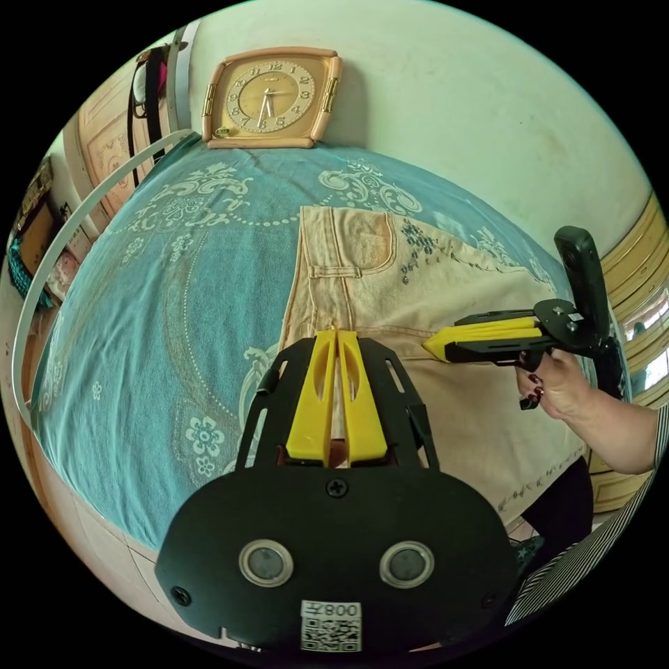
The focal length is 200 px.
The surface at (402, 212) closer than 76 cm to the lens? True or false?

true

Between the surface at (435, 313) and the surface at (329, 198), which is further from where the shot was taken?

the surface at (329, 198)

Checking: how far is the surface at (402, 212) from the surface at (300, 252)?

27.4 cm

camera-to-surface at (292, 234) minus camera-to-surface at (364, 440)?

20.8 cm

